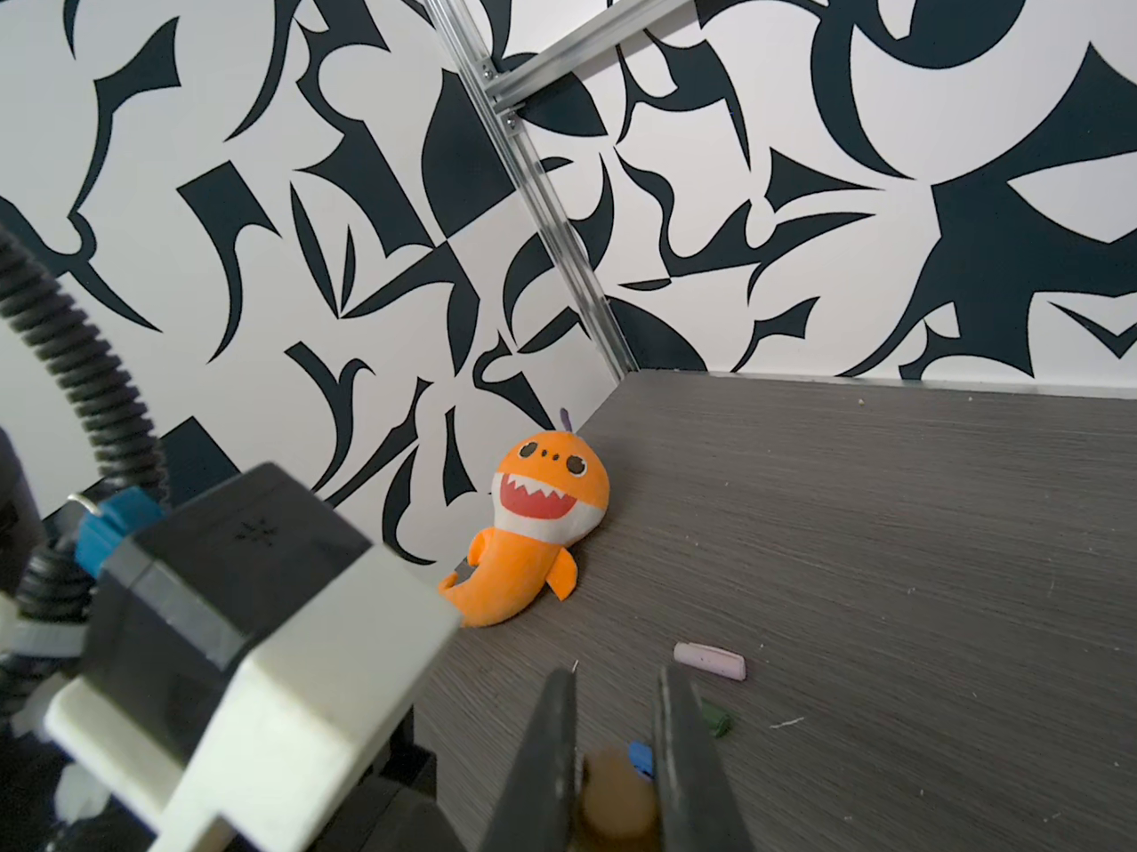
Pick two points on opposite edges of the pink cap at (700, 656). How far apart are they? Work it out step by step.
Physical size ≈ 5.8 cm
Edge pixels: (673, 648), (746, 670)
Size in pixels = sqrt((746 - 673)^2 + (670 - 648)^2) = 76 px
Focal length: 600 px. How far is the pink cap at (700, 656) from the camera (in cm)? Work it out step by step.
Depth = focal length * physical size / size in pixels = 600 * 5.8 / 76 = 45.8 cm
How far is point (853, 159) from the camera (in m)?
0.546
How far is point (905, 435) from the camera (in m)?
0.544
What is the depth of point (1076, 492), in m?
0.426
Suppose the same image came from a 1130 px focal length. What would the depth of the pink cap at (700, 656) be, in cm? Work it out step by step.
Depth = focal length * physical size / size in pixels = 1130 * 5.8 / 76 = 86.2 cm
